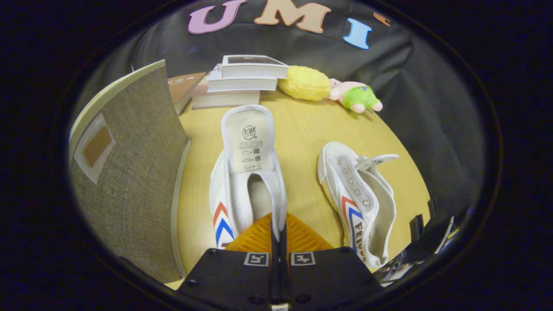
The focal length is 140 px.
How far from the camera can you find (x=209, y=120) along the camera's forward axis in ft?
0.809

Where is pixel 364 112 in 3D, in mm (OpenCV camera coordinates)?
(327, -212, 449)

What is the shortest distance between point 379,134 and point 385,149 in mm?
78

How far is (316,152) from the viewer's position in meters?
0.261

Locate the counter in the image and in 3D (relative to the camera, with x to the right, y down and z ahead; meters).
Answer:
(302,129), at (0.048, -0.076, 0.292)

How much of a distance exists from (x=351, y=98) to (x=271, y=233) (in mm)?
452

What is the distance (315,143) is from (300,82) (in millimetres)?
196

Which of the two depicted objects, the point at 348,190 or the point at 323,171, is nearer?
the point at 348,190

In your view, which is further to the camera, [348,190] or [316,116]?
[316,116]

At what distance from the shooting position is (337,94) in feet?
1.294

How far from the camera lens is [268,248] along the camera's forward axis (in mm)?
80

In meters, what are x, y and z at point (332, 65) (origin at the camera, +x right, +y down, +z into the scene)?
(0.284, -0.593, 0.563)

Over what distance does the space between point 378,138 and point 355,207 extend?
1.106 ft

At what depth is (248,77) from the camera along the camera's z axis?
9.90 inches

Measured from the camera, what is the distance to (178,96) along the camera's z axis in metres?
0.238

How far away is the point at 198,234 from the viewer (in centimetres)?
13.4

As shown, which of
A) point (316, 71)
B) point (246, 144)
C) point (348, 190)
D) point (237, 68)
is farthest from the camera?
point (316, 71)

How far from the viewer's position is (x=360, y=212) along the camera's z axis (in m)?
0.129
